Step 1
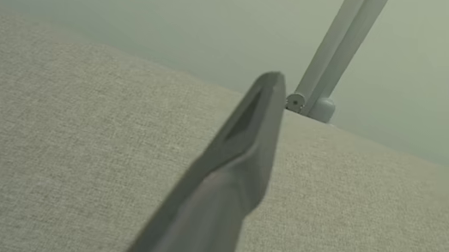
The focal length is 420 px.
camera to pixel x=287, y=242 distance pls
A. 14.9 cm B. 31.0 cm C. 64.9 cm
B
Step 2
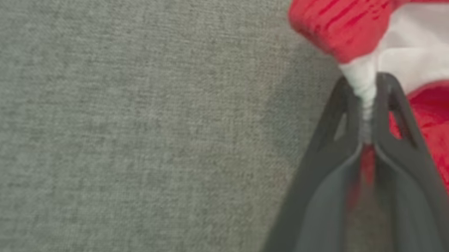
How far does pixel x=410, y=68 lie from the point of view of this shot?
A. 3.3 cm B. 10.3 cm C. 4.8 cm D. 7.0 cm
B
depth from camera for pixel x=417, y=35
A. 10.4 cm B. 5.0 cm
A
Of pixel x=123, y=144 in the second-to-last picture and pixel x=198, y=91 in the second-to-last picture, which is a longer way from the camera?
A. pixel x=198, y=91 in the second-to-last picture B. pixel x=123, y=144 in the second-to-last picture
A
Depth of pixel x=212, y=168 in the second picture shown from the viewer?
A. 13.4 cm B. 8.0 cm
A
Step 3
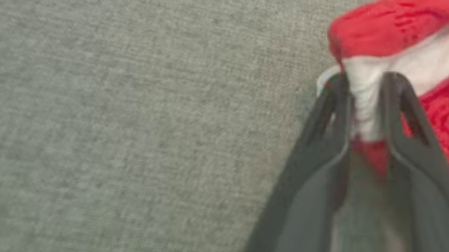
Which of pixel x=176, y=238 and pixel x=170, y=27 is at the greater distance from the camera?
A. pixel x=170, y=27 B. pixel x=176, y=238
A
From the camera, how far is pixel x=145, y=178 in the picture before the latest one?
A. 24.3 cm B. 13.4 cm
B
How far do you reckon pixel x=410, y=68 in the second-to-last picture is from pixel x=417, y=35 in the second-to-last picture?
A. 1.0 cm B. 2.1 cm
A
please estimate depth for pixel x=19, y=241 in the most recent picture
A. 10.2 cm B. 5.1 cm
A
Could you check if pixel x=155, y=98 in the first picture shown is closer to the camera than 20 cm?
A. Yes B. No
B
